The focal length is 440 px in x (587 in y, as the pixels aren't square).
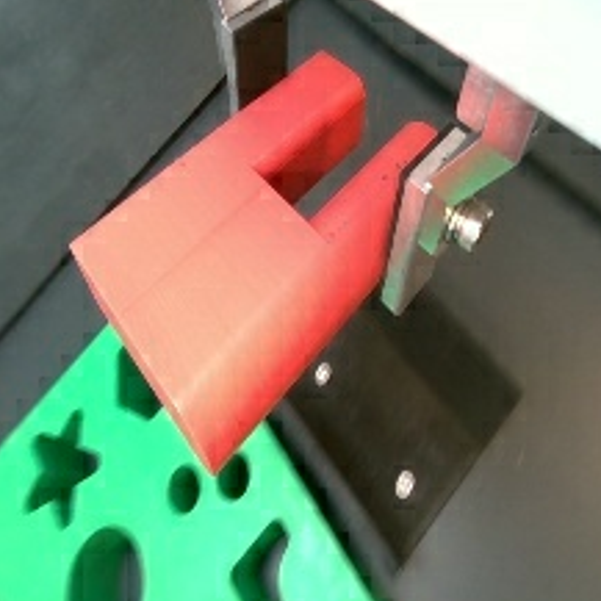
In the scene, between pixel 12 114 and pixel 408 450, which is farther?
pixel 12 114

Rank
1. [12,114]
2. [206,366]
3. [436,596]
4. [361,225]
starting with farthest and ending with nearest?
[12,114], [436,596], [361,225], [206,366]

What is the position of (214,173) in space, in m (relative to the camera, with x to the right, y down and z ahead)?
(-0.027, -0.030, 0.137)

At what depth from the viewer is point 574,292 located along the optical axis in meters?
0.290

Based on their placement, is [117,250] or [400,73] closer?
[117,250]

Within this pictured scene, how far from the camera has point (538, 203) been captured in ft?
1.025

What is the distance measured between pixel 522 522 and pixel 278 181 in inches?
8.73

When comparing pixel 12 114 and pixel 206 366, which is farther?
pixel 12 114

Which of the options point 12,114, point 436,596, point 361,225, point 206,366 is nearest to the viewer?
point 206,366

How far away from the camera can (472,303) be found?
0.303m

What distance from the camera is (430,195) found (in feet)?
0.364

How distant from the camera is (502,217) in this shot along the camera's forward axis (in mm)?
316

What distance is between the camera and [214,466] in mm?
110

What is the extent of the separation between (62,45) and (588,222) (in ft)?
1.384

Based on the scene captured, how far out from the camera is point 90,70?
14.43 inches

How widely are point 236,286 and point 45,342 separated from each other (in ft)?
1.093

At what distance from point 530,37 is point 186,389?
86 mm

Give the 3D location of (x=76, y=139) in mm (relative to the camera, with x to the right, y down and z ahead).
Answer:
(-196, -106, 373)

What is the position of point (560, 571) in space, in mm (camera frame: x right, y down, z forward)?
(149, 117, 250)

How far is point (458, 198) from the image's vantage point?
11.5 centimetres

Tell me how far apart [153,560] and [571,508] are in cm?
24.8

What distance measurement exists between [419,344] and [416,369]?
0.014m

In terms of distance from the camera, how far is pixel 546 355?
28.3 cm
